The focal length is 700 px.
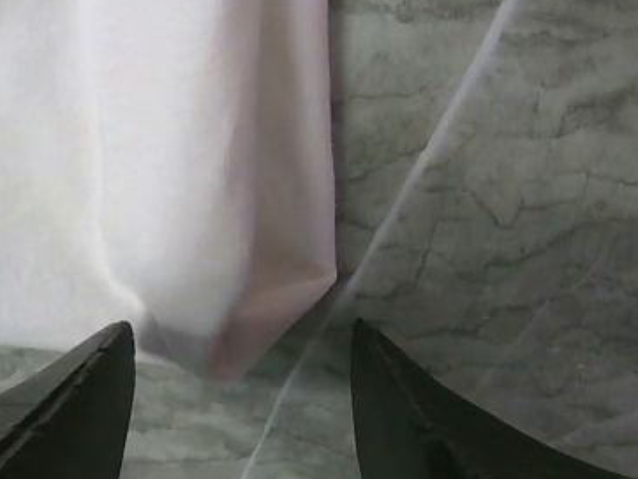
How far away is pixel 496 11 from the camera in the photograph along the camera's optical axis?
0.12 m

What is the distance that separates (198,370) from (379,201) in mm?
51

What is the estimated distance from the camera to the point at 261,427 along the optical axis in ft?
0.55

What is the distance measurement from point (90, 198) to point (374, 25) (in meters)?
0.07

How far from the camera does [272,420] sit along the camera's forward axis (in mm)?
164

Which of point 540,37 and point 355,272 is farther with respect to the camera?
point 355,272

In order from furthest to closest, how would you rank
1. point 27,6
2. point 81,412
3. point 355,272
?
point 355,272 → point 27,6 → point 81,412

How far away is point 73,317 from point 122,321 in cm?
1.4

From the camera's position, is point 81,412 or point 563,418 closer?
point 81,412

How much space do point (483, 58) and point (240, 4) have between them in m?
0.04

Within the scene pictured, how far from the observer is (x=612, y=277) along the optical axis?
0.13 metres

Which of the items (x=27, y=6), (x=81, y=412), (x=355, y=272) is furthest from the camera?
(x=355, y=272)

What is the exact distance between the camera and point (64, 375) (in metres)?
0.11

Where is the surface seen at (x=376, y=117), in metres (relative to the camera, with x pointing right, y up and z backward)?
(0.011, 0.023, -0.134)

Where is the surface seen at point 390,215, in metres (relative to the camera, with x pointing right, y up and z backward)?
(0.014, 0.005, -0.140)

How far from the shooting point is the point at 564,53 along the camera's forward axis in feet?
0.40

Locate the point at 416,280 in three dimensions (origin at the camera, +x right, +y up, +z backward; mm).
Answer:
(20, -9, -143)

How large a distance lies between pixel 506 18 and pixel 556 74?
0.043ft

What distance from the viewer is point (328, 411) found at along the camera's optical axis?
0.16 meters

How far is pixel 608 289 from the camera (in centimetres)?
13.5

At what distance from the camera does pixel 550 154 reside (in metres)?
0.13

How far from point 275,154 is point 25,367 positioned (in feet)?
0.33
